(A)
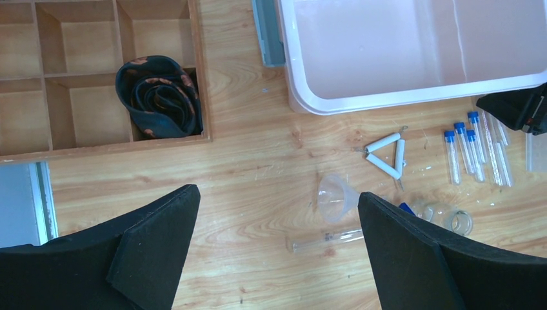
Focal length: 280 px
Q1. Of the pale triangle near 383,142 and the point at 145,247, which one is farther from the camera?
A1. the pale triangle near 383,142

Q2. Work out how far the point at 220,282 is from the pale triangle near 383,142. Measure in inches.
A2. 11.8 inches

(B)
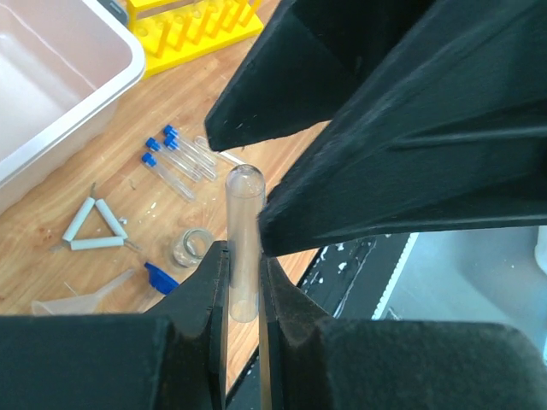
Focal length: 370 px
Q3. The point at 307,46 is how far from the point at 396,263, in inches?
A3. 21.0 inches

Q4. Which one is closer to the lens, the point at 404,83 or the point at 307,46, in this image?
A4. the point at 404,83

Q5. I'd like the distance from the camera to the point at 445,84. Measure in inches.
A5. 2.9 inches

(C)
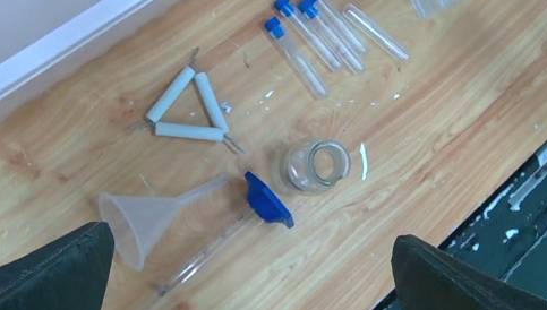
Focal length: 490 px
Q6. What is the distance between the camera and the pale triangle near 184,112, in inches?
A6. 16.1 inches

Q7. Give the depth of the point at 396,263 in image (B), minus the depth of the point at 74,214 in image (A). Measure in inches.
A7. 9.6 inches

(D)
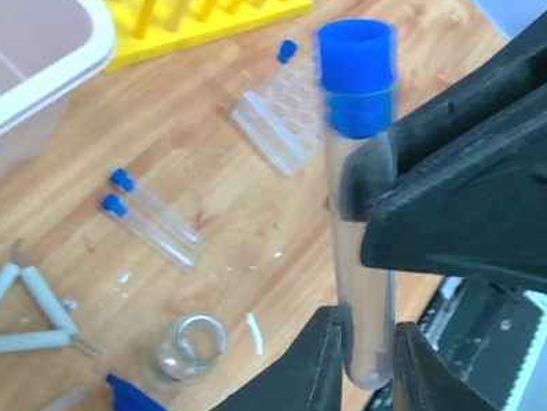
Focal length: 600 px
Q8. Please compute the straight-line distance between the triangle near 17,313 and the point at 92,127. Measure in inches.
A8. 6.1 inches

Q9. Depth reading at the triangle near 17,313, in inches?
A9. 16.5 inches

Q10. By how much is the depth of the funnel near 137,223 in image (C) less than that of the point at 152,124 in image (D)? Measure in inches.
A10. 5.8 inches

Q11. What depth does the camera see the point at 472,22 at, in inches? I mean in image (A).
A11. 14.3 inches

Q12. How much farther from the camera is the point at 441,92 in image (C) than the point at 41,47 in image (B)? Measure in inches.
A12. 3.3 inches

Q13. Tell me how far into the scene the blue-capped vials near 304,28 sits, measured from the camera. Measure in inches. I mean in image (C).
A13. 17.6 inches

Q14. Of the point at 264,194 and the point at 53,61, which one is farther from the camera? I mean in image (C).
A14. the point at 264,194

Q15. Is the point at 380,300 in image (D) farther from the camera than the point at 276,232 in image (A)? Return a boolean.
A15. false

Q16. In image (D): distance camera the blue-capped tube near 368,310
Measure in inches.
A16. 5.0 inches

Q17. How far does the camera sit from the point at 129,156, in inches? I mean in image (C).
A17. 15.4 inches

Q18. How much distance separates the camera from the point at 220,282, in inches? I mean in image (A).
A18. 14.7 inches

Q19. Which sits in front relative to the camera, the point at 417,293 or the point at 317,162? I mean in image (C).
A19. the point at 417,293

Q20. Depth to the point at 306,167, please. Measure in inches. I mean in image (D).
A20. 22.0 inches

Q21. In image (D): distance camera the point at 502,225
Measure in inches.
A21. 4.3 inches

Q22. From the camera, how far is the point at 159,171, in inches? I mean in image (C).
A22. 15.7 inches

